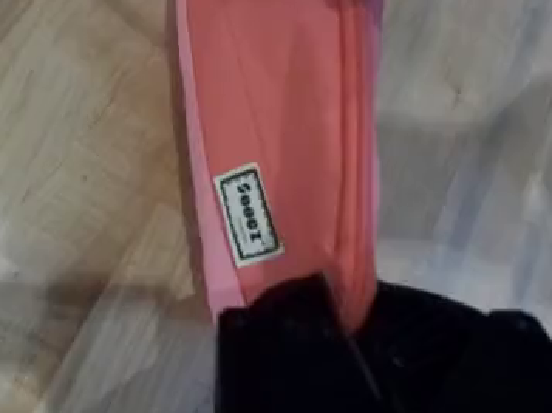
The real-world width of the small white label is close to 1.8 centimetres.
End to end, the small white label spans about 3.6 centimetres.
The distance from the camera to the small white label comes out to 21.5 centimetres.
